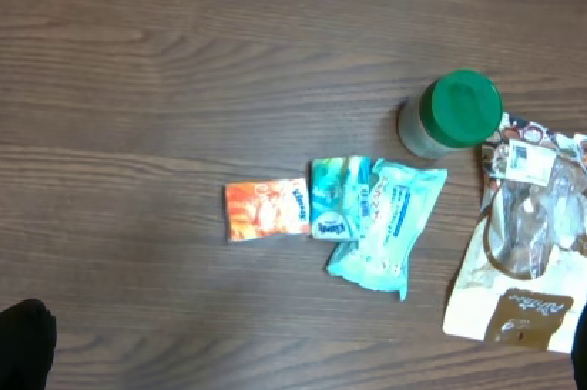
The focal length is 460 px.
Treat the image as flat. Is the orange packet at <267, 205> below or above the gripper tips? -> above
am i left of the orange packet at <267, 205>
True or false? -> false
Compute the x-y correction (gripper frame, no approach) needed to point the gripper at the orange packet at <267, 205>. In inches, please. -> 1.1 inches to the left, then 5.6 inches down
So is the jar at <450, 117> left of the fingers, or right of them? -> right
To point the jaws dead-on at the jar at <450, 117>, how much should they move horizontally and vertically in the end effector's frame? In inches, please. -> 5.0 inches to the right, then 2.5 inches down
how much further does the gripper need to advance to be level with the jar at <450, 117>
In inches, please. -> about 11.7 inches
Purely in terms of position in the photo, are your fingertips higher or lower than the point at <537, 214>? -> lower
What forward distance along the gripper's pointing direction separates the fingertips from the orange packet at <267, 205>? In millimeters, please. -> about 281 millimeters
